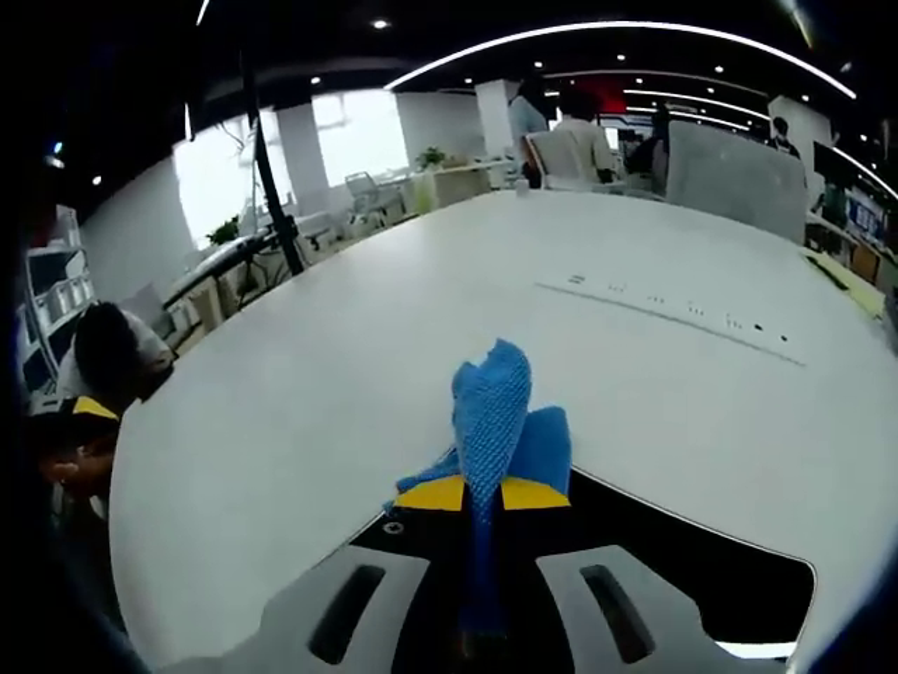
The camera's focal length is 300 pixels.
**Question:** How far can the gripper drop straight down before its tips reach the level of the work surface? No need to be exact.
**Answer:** 15 millimeters.

